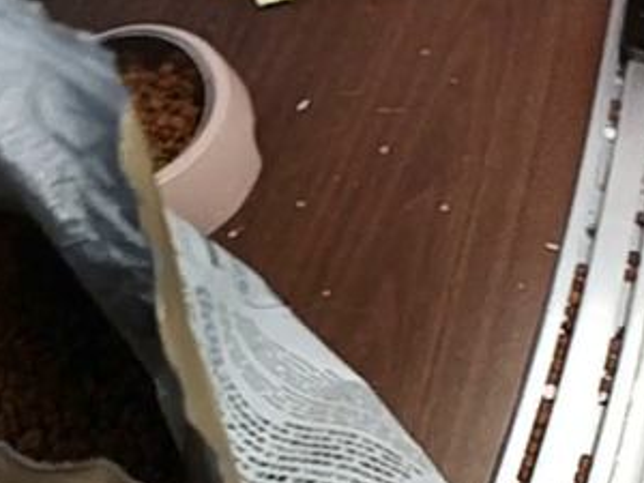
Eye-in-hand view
Relative to the camera, point (456, 469) sits at a depth of 35.7 cm.
Relative to the camera, point (636, 363) sits at a depth of 37.5 cm.
Relative to the camera, point (408, 121) sits at a depth of 46.3 cm.
Relative to the camera, point (615, 293) sits at a depth of 39.5 cm.
Relative to the camera, point (642, 11) sits at a depth of 48.6 cm.
